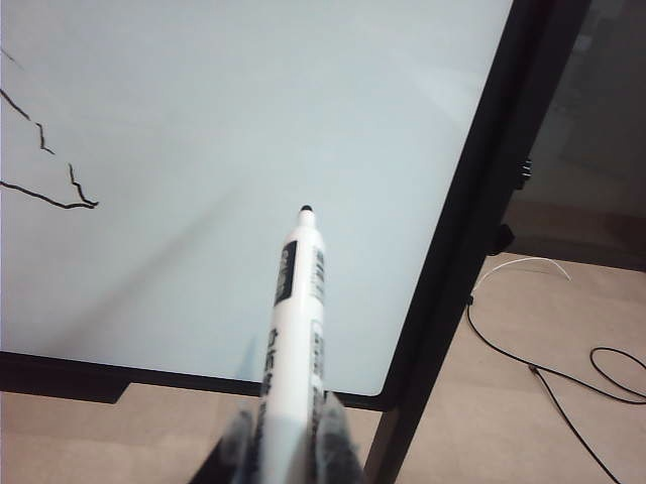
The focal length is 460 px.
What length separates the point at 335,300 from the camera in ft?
1.165

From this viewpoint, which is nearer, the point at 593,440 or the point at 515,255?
the point at 593,440

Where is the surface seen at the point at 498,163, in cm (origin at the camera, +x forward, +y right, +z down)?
(28.4, 10.4, -4.7)

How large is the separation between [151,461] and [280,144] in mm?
1073

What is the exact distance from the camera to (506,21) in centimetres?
25.6

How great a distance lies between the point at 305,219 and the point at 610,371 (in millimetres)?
1814

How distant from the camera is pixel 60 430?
1.129 metres

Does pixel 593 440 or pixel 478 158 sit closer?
pixel 478 158

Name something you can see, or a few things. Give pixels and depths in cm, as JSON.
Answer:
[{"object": "whiteboard", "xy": [253, 121], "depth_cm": 28.6}]

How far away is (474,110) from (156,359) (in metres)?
0.311

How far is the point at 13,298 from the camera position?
1.165ft

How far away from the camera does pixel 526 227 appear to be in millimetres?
2237

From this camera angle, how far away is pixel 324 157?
29.8cm

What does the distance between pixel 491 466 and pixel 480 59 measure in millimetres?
1172

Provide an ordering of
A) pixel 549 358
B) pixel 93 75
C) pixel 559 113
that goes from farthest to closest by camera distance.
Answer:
pixel 559 113, pixel 549 358, pixel 93 75

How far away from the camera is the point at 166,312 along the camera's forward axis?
361mm

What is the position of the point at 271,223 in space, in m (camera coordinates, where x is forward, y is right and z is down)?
(0.321, -0.041, -0.012)

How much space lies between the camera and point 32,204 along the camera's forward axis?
0.315m
